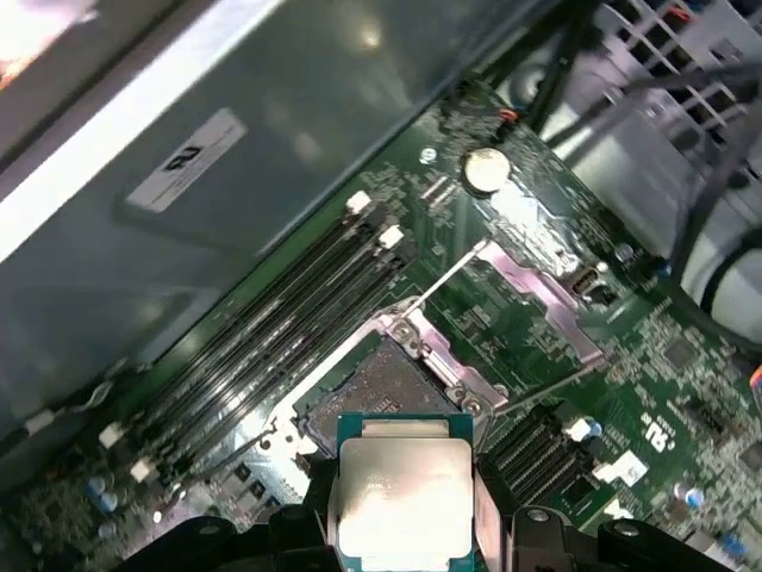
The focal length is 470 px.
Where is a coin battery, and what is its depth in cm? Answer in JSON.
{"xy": [482, 171], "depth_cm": 21.3}
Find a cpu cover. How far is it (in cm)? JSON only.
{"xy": [542, 280], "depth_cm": 21.6}
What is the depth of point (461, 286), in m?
0.22
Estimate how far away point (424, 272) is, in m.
0.22
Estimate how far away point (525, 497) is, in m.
0.21
